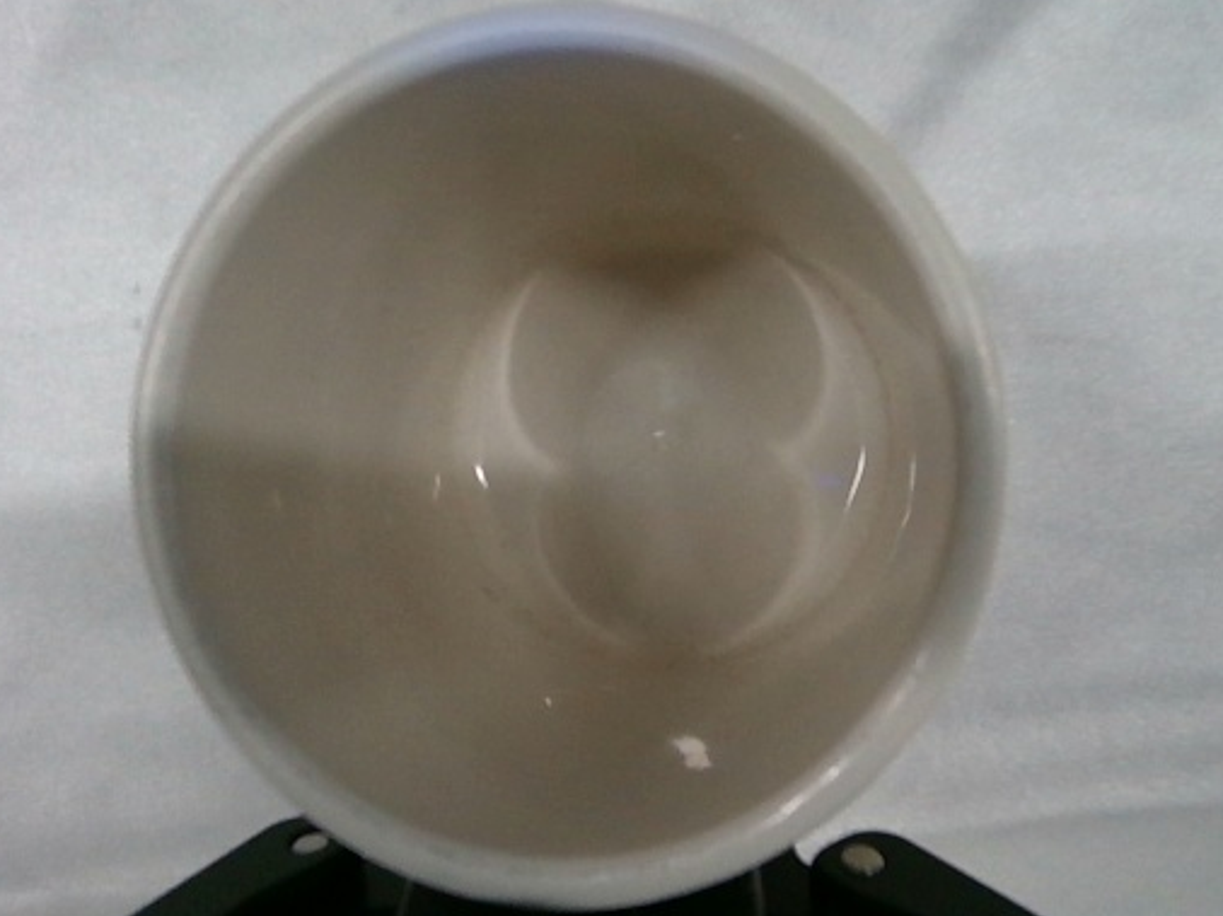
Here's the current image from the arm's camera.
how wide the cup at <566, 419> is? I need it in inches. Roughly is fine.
4 inches, roughly.
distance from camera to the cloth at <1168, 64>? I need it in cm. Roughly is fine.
Estimated at 22 centimetres.
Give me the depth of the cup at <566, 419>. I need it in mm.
Somewhere near 182 millimetres.
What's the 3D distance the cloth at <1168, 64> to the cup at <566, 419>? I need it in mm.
It's about 166 millimetres.
